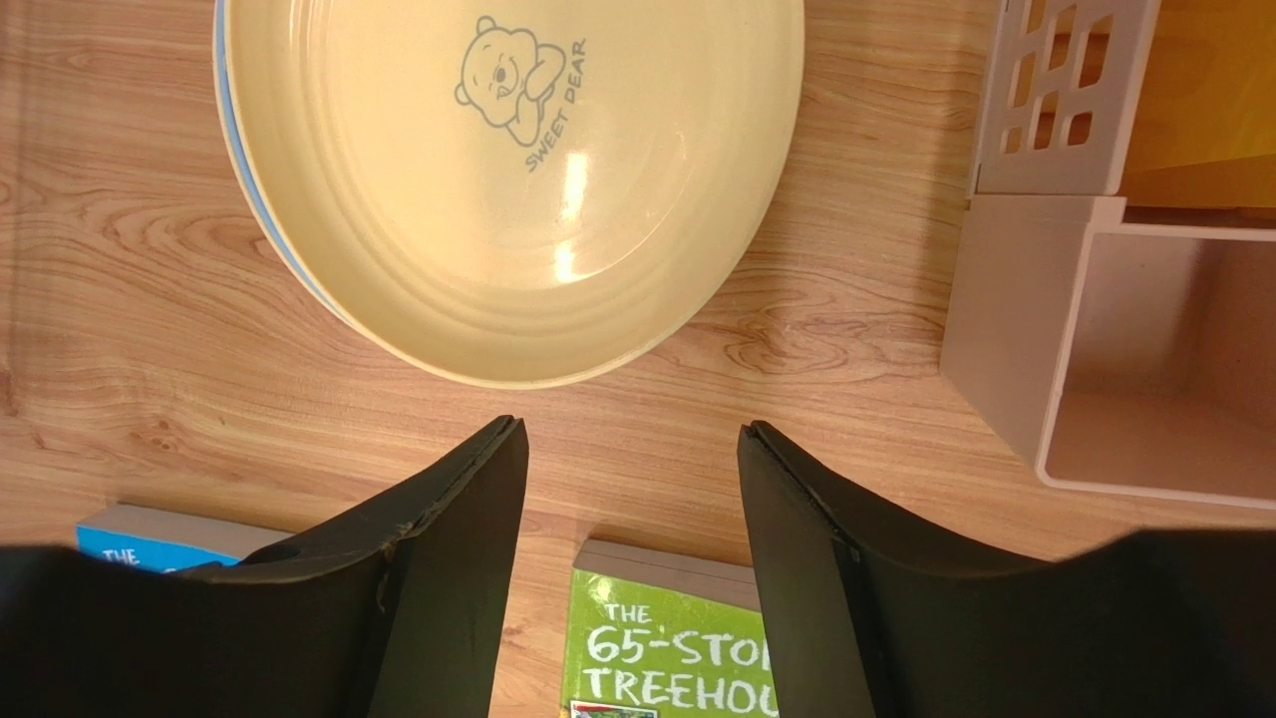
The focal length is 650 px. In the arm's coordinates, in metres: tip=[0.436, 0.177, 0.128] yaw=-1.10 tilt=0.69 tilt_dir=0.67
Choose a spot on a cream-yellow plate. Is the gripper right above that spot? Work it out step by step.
Cream-yellow plate: pixel (506, 156)
Spot straight below the gripper: (675, 342)
Offset right in the picture ≈ -0.065 m
Offset up in the picture ≈ 0.072 m
Picture right, in the arm's axes = (cos(yaw), sin(yaw)) = (cos(-1.10), sin(-1.10)) = (0.454, -0.891)
Picture up, in the arm's axes = (-sin(yaw), cos(yaw)) = (0.891, 0.454)
Move = offset right × picture right + offset up × picture up = -0.065 × (0.454, -0.891) + 0.072 × (0.891, 0.454) = (0.035, 0.091) m
New position = tip + move = (0.436, 0.177) + (0.035, 0.091) = (0.471, 0.268) m
Length of the move = √(0.035² + 0.091²) = 0.097 m
Lined up (within 0.02 m)? 0.097 ≥ 0.02, so no
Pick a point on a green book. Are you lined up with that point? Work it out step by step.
Green book: pixel (666, 659)
Spot straight below the gripper: (675, 342)
Offset right in the picture ≈ -0.001 m
Offset up in the picture ≈ -0.128 m
Picture right, in the arm's axes = (cos(yaw), sin(yaw)) = (cos(-1.10), sin(-1.10)) = (0.454, -0.891)
Picture up, in the arm's axes = (-sin(yaw), cos(yaw)) = (0.891, 0.454)
Move = offset right × picture right + offset up × picture up = -0.001 × (0.454, -0.891) + (-0.128) × (0.891, 0.454) = (-0.115, -0.057) m
New position = tip + move = (0.436, 0.177) + (-0.115, -0.057) = (0.321, 0.120) m
Length of the move = √((-0.115)² + (-0.057)²) = 0.128 m
Lined up (within 0.02 m)? 0.128 ≥ 0.02, so no
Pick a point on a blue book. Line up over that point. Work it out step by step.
Blue book: pixel (153, 539)
Spot straight below the gripper: (675, 342)
Offset right in the picture ≈ -0.244 m
Offset up in the picture ≈ -0.097 m
Picture right, in the arm's axes = (cos(yaw), sin(yaw)) = (cos(-1.10), sin(-1.10)) = (0.454, -0.891)
Picture up, in the arm's axes = (-sin(yaw), cos(yaw)) = (0.891, 0.454)
Move = offset right × picture right + offset up × picture up = -0.244 × (0.454, -0.891) + (-0.097) × (0.891, 0.454) = (-0.197, 0.173) m
New position = tip + move = (0.436, 0.177) + (-0.197, 0.173) = (0.239, 0.350) m
Length of the move = √((-0.197)² + 0.173²) = 0.262 m
Lined up already (within 0.02 m)? 0.262 ≥ 0.02, so no
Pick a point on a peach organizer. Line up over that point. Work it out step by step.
Peach organizer: pixel (1110, 360)
Spot straight below the gripper: (675, 342)
Offset right in the picture ≈ 0.155 m
Offset up in the picture ≈ -0.002 m
Picture right, in the arm's axes = (cos(yaw), sin(yaw)) = (cos(-1.10), sin(-1.10)) = (0.454, -0.891)
Picture up, in the arm's axes = (-sin(yaw), cos(yaw)) = (0.891, 0.454)
Move = offset right × picture right + offset up × picture up = 0.155 × (0.454, -0.891) + (-0.002) × (0.891, 0.454) = (0.069, -0.139) m
New position = tip + move = (0.436, 0.177) + (0.069, -0.139) = (0.505, 0.038) m
Length of the move = √(0.069² + (-0.139)²) = 0.155 m
Lined up already (within 0.02 m)? 0.155 ≥ 0.02, so no
